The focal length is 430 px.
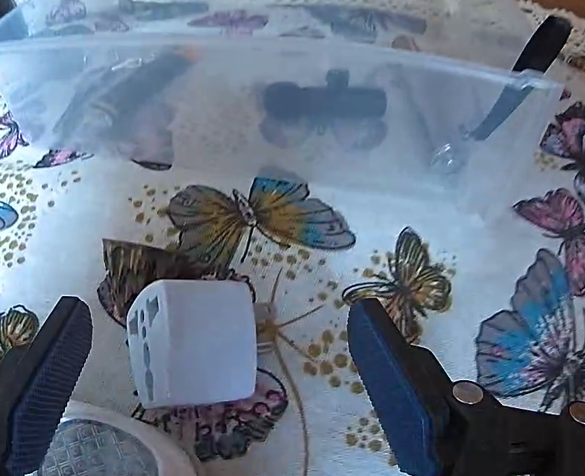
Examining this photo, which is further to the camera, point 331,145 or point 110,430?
point 331,145

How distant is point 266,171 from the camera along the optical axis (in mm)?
191

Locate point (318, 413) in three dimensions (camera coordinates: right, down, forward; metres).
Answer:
(0.010, 0.057, 0.134)

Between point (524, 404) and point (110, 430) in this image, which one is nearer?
point (110, 430)

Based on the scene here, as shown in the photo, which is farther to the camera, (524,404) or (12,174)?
(12,174)

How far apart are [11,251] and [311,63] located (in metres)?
0.157

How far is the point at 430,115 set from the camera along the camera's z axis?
0.143 m

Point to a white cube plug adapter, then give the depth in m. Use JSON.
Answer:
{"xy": [190, 347], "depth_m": 0.114}

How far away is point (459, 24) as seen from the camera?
27.0 centimetres

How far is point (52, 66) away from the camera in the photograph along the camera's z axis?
0.155m

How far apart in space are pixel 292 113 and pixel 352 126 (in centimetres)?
2.3

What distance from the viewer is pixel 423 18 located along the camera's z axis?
28.1 centimetres

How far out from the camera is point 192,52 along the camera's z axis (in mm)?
139

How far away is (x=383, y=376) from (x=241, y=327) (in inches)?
1.78

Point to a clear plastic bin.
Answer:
[257, 70]

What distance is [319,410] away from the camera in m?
0.134

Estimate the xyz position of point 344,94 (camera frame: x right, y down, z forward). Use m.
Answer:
(0.019, -0.049, 0.144)

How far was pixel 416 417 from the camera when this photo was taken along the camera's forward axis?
7.7 centimetres

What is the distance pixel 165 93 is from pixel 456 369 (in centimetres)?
15.2
